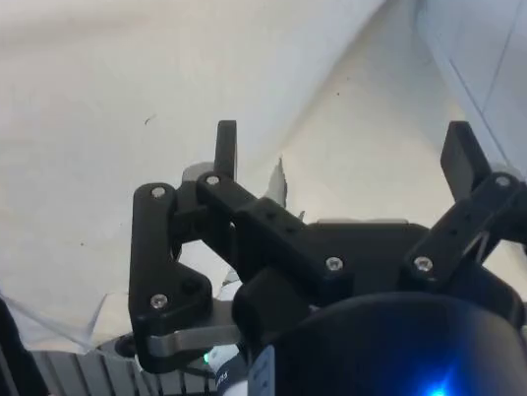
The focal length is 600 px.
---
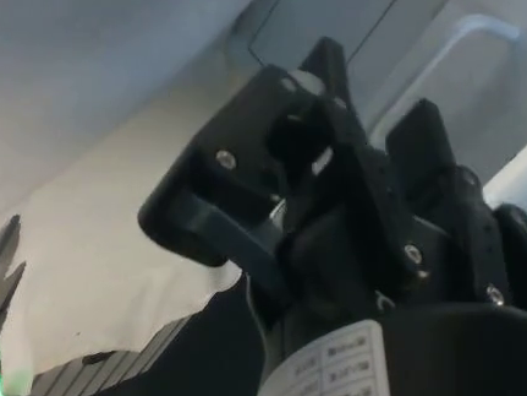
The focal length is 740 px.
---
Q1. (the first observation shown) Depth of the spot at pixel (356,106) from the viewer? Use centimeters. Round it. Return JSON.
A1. {"estimate_cm": 64}

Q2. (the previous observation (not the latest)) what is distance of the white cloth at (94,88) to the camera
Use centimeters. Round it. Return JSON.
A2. {"estimate_cm": 60}

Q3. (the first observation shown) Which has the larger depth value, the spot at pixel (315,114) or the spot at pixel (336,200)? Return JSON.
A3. {"estimate": "spot at pixel (336,200)"}

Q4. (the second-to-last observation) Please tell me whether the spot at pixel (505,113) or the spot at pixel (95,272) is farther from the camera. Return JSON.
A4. {"estimate": "spot at pixel (95,272)"}

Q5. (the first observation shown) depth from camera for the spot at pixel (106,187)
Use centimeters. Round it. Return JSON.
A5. {"estimate_cm": 69}

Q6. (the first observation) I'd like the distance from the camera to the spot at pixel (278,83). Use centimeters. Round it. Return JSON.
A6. {"estimate_cm": 61}

